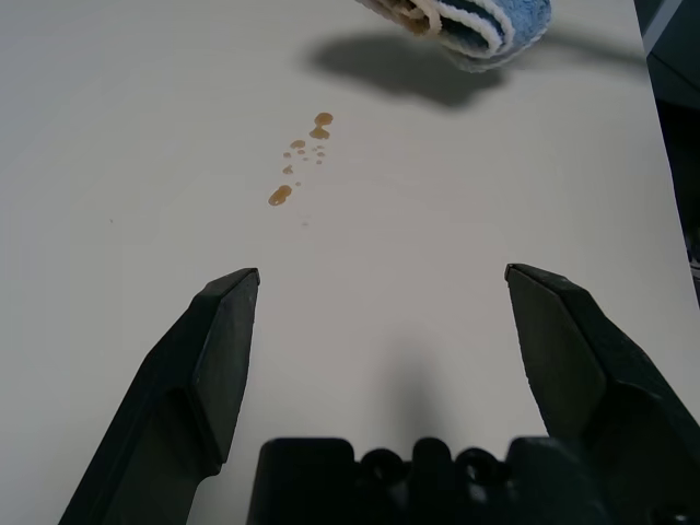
Let me know the depth of pixel <604, 451>.
Answer: about 8.3 centimeters
Which one is less deep in the scene, pixel <188, 368> or pixel <552, 354>?
Answer: pixel <188, 368>
depth from camera for pixel <196, 419>
Answer: about 7.9 centimeters
When you look at this photo, can you tell me which of the two, pixel <633, 470> or pixel <245, 299>, is positioned farther away from the camera that took it?
Answer: pixel <245, 299>
Give the depth of pixel <607, 407> relative to the camera.
Answer: about 7.9 centimeters
